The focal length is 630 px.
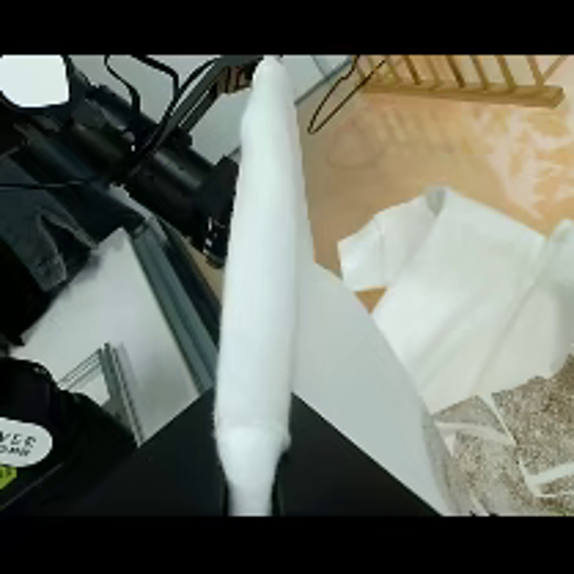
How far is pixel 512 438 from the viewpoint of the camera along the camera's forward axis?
0.471 meters

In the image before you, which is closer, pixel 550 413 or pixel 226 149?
pixel 550 413

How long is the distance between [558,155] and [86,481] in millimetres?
580

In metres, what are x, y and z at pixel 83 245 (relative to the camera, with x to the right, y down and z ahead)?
(-0.346, -0.071, 1.059)

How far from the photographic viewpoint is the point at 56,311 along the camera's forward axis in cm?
102.4

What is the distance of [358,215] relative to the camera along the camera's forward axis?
0.776m

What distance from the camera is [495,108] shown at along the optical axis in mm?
778

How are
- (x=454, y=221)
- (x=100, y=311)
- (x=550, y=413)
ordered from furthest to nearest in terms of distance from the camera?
(x=100, y=311) > (x=454, y=221) > (x=550, y=413)

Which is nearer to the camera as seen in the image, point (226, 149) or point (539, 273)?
point (539, 273)

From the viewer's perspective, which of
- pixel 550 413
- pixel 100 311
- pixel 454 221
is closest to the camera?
pixel 550 413

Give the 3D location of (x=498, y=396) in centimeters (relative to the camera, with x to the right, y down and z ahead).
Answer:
(16.4, 8.6, 49.7)

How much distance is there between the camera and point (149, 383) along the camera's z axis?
75.6 cm

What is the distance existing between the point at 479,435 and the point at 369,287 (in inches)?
9.23

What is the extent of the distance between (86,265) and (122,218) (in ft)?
0.378

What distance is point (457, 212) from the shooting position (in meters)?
0.660

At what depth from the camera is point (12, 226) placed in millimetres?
977

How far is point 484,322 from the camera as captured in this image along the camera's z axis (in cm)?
55.6

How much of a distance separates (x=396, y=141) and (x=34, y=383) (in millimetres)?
541

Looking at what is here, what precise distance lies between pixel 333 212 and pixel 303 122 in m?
0.272

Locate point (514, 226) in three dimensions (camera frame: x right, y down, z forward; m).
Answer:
(0.216, -0.057, 0.620)

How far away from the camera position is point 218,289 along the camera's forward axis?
2.699 ft

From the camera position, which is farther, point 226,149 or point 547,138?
point 226,149

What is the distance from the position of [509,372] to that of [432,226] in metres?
0.201
